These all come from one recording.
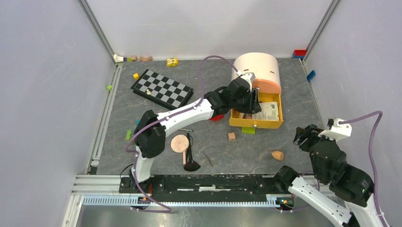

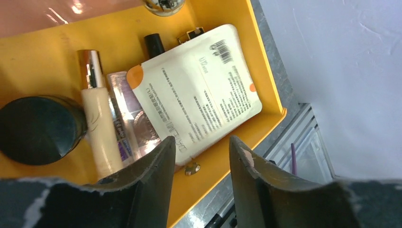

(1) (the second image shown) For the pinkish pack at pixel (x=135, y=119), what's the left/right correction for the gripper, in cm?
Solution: 5.8 to the left
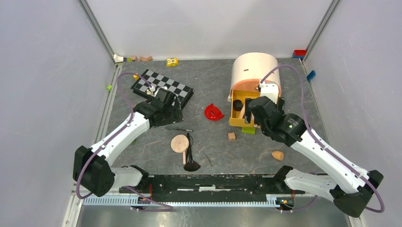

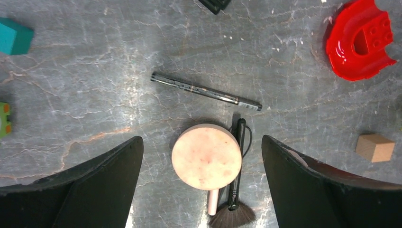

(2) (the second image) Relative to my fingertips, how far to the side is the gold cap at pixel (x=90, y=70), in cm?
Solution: 8.2 to the left
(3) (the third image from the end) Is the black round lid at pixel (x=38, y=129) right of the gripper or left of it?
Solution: left
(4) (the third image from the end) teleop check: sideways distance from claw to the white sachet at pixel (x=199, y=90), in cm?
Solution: 0.2 to the left
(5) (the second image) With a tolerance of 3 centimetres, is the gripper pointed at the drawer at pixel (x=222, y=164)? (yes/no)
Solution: no
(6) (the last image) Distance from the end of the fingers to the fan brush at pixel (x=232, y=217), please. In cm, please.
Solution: 22.3
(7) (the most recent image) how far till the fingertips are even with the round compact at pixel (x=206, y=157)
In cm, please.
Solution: 4.2
